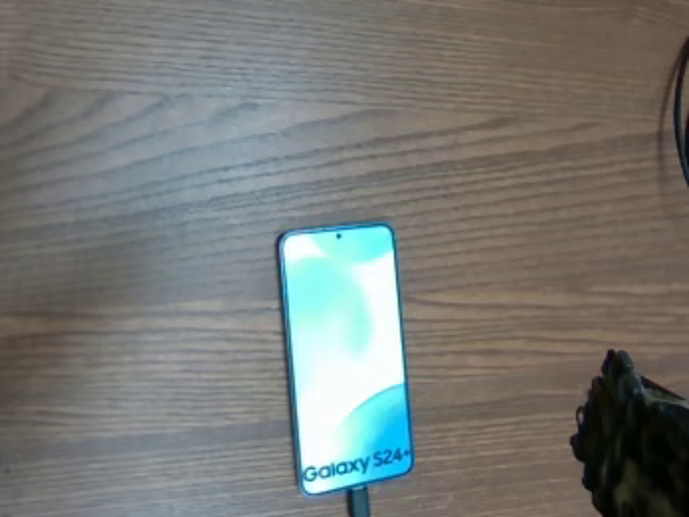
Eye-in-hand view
Operator: With respect to the gripper, is the phone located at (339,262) located on the left or on the right?
Robot: right
Operator: Does the TCP fall short of the phone after 5 inches along its heading?
Robot: Yep
